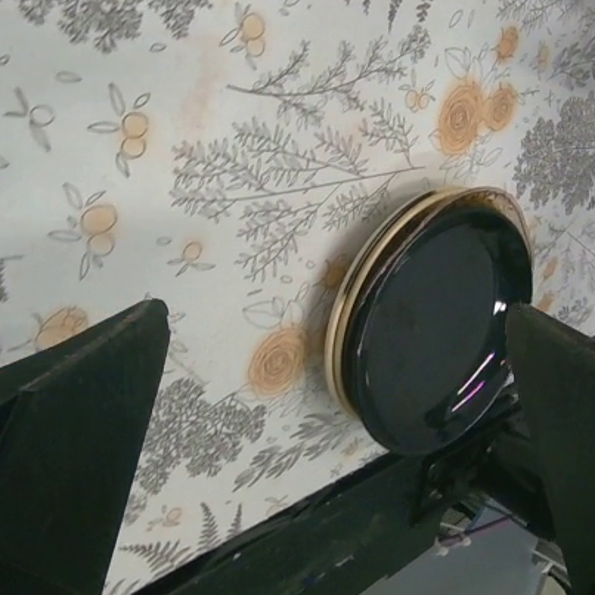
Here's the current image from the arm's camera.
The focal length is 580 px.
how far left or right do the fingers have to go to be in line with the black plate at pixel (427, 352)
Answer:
Approximately 0.053m to the right.
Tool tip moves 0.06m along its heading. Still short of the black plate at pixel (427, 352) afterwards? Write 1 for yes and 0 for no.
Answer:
1
